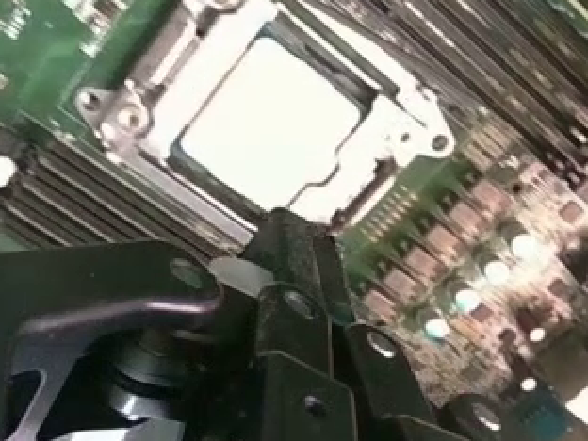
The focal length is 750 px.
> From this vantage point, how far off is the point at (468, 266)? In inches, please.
10.5 inches
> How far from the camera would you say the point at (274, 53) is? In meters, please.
0.223 meters
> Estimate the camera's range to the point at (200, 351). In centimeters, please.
11.0 centimeters
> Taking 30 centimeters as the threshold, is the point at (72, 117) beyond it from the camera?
no
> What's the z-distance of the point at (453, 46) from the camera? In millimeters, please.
234 millimeters
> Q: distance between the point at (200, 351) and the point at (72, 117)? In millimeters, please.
146 millimeters
